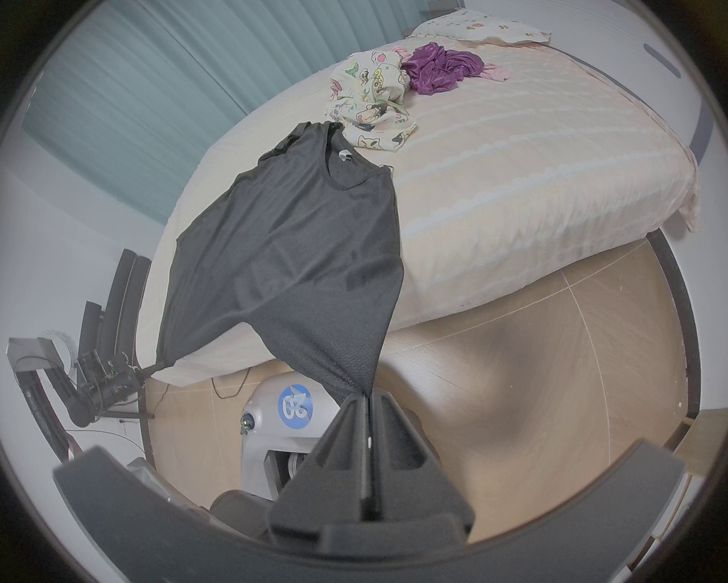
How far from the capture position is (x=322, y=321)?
177 mm

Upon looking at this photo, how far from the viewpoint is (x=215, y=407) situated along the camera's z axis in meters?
0.78

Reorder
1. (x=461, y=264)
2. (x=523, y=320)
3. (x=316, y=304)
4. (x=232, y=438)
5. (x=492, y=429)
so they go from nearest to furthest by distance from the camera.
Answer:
(x=316, y=304)
(x=461, y=264)
(x=492, y=429)
(x=523, y=320)
(x=232, y=438)

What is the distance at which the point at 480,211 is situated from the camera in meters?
0.19

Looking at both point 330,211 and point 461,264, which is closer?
point 461,264

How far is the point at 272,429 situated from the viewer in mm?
367

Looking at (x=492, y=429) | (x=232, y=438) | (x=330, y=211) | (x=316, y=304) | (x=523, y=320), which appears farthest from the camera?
(x=232, y=438)

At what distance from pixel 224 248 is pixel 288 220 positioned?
0.481 feet

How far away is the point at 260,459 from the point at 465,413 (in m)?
0.57

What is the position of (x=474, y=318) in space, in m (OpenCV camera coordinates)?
(0.336, 0.079, 0.547)

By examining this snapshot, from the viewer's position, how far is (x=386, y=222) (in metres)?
0.22

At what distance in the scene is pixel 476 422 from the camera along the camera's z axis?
1.466 ft

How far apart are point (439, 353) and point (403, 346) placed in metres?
0.11

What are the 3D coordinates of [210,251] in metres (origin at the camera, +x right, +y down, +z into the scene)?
(-0.298, -0.080, 0.319)

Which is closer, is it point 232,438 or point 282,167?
point 282,167

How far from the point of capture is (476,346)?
51.6cm

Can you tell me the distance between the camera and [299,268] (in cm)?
22.0

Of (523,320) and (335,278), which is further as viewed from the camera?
(523,320)

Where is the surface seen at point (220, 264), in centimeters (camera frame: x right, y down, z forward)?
(-24.7, -4.7, 29.0)

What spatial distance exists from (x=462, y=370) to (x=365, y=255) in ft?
1.63

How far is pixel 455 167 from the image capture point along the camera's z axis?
217 millimetres

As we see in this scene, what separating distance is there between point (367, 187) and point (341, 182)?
0.162ft

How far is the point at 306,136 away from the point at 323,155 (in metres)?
0.14
